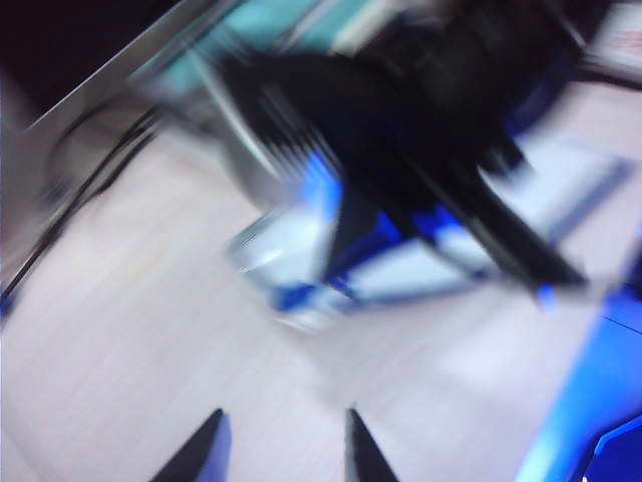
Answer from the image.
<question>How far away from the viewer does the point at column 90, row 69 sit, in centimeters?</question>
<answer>Estimated at 39.2 cm.</answer>
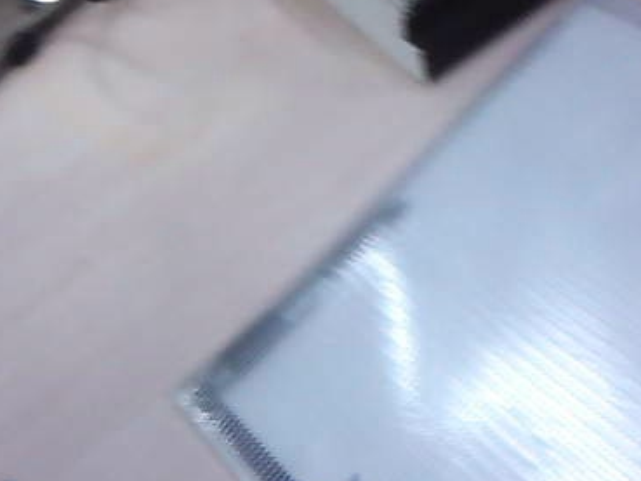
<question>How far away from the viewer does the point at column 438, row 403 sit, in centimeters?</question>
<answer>Estimated at 35.5 cm.</answer>
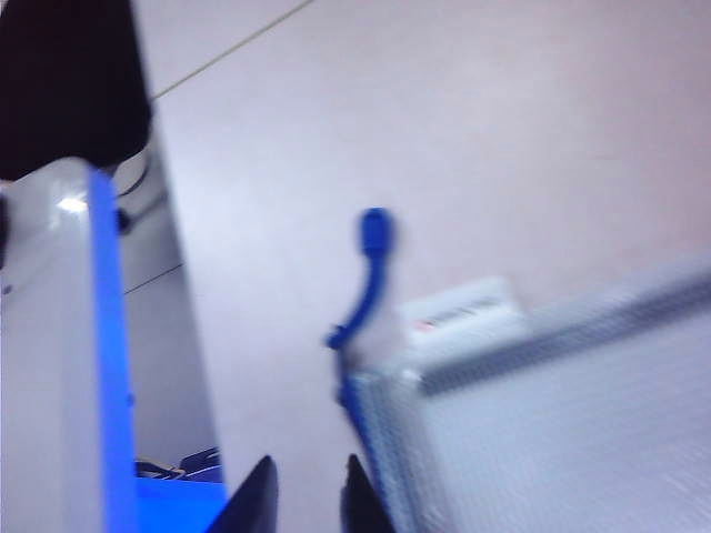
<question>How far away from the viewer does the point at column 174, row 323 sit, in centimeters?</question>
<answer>Estimated at 94.8 cm.</answer>
